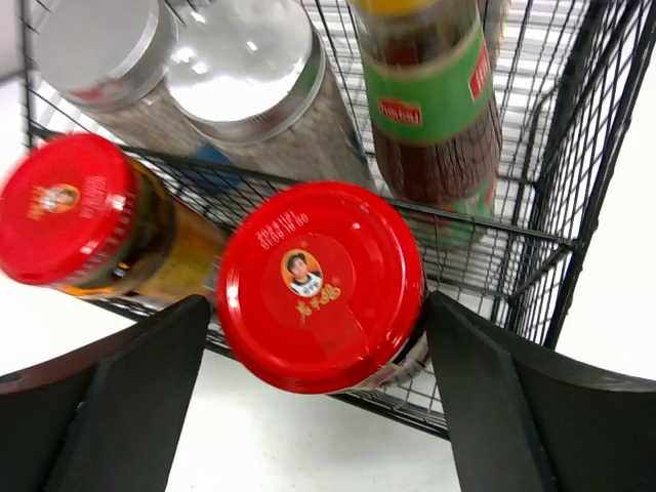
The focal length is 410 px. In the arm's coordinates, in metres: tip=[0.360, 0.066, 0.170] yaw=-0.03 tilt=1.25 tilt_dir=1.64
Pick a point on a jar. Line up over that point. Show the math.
Jar: pixel (92, 226)
Where the gripper would land: (315, 301)
Error right in the picture ≈ -0.077 m
Error up in the picture ≈ 0.027 m
Picture right, in the arm's axes = (cos(yaw), sin(yaw)) = (cos(-0.03), sin(-0.03)) = (1.000, -0.030)
Picture up, in the arm's axes = (-sin(yaw), cos(yaw)) = (0.030, 1.000)
Move = error right × picture right + error up × picture up = -0.077 × (1.000, -0.030) + 0.027 × (0.030, 1.000) = (-0.076, 0.029) m
New position = tip + move = (0.360, 0.066) + (-0.076, 0.029) = (0.284, 0.095) m
Length of the move = √((-0.076)² + 0.029²) = 0.081 m
Lined up already (within 0.02 m)? 0.081 ≥ 0.02, so no
